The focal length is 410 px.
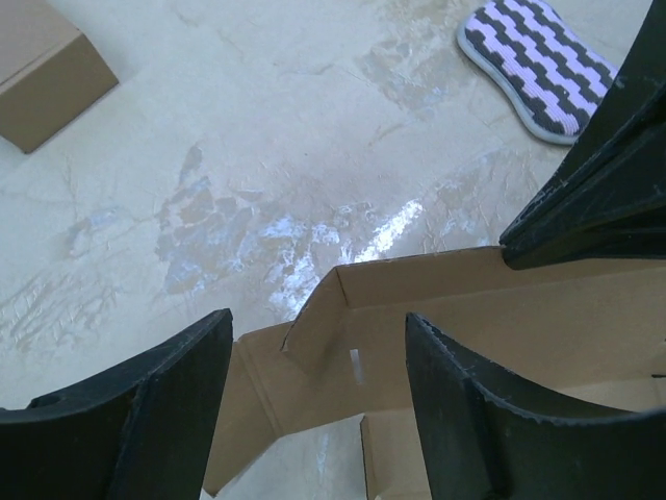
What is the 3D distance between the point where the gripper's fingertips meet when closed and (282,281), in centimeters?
13.6

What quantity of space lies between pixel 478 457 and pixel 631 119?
3.53 inches

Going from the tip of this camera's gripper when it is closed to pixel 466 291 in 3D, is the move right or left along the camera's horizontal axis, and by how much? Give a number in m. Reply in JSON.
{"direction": "right", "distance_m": 0.059}

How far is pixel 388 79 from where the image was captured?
332 millimetres

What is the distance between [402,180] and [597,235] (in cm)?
18.4

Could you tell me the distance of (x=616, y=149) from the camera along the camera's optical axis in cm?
10.6

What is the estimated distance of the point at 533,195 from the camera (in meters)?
0.300

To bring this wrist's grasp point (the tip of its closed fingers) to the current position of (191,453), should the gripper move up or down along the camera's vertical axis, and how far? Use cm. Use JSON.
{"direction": "down", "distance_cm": 2.9}

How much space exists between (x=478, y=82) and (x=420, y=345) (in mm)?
283

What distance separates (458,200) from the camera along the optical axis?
299 millimetres

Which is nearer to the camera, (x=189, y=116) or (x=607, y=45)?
(x=189, y=116)

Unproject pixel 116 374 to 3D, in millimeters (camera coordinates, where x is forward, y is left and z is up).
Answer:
(88, 49, -26)

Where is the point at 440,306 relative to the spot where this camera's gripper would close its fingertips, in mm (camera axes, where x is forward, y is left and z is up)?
(21, -50, 2)

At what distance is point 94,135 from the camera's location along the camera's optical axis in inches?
12.42

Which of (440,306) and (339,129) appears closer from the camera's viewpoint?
(440,306)

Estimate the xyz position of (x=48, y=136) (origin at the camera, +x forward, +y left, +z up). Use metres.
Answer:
(0.312, 0.227, 0.090)

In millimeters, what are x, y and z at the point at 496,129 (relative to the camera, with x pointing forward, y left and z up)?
(318, -124, 97)

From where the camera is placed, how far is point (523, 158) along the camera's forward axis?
31.0 cm

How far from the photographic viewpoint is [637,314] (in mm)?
187

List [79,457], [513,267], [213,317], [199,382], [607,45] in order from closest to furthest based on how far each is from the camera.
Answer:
[79,457]
[199,382]
[213,317]
[513,267]
[607,45]

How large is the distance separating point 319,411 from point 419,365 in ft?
0.456

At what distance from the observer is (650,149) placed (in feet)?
0.318

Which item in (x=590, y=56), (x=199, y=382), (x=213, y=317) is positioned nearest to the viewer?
(x=199, y=382)

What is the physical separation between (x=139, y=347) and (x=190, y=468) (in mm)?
185

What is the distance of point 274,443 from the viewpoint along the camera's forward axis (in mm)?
248

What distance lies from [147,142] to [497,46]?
0.287 m
